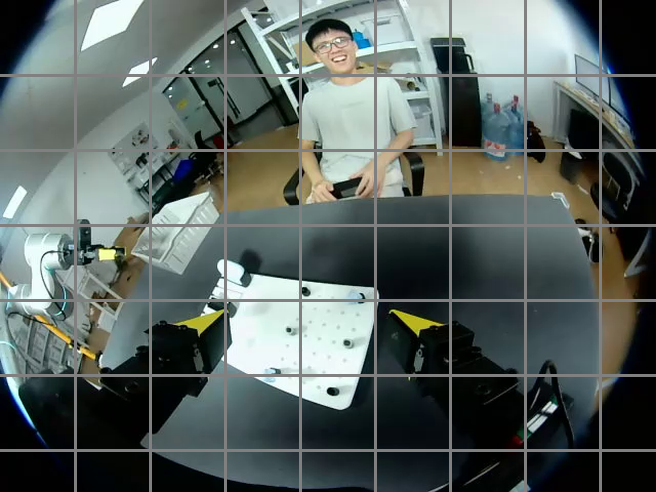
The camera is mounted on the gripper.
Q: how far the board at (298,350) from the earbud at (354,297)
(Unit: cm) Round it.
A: 10
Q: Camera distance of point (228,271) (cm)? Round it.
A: 35
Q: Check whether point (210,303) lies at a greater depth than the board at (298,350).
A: yes
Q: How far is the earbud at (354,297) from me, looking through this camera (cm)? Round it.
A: 27
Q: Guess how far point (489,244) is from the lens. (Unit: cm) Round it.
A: 24
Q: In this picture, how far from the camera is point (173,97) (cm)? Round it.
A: 361
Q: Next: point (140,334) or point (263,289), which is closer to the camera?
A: point (263,289)
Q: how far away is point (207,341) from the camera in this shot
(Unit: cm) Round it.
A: 8
